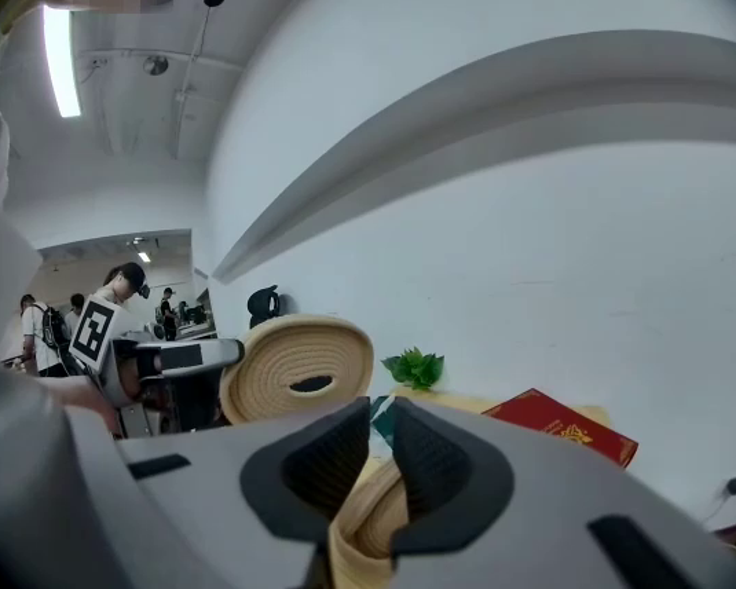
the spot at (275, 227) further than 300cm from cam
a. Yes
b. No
b
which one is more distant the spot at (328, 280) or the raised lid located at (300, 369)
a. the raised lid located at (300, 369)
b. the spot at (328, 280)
b
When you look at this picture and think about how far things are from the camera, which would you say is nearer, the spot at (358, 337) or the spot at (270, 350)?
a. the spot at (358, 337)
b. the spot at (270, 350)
b
